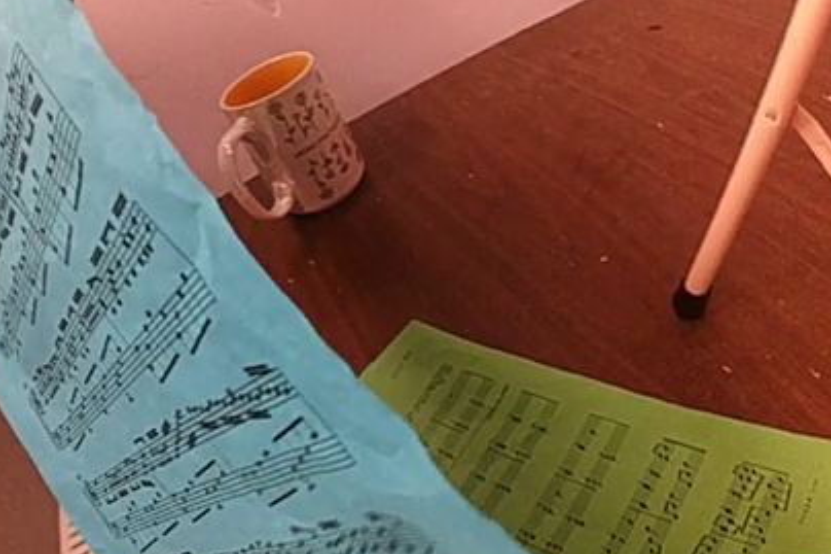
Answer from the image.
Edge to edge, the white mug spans 10.6 centimeters.
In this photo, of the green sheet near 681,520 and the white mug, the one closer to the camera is the green sheet.
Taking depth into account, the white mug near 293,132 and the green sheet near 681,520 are 40.8 centimeters apart.
